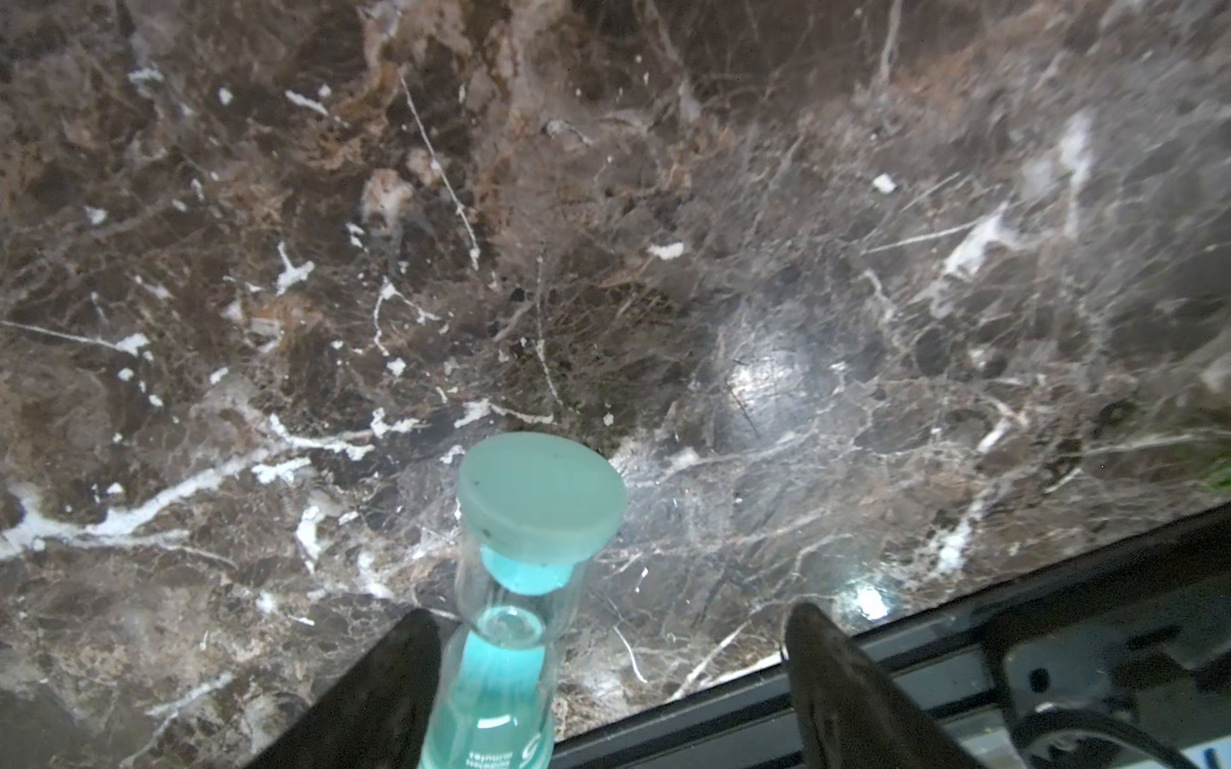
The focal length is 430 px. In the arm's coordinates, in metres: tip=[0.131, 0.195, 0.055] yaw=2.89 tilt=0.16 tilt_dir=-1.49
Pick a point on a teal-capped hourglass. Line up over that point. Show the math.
Teal-capped hourglass: at (540, 492)
Where the gripper would land: (623, 498)
Offset right in the image ≈ -0.019 m
Offset up in the image ≈ 0.022 m
Image right, in the arm's axes = (cos(yaw), sin(yaw)) = (cos(2.89), sin(2.89)) = (-0.969, 0.249)
Image up, in the arm's axes = (-sin(yaw), cos(yaw)) = (-0.249, -0.969)
Move = offset right * image right + offset up * image up = -0.019 * (-0.969, 0.249) + 0.022 * (-0.249, -0.969) = (0.013, -0.026) m
Target = tip + move = (0.131, 0.195) + (0.013, -0.026) = (0.144, 0.169) m
Length of the move = sqrt(0.013^2 + (-0.026)^2) = 0.029 m
Lined up already (within 0.02 m)? 0.029 >= 0.02, so no
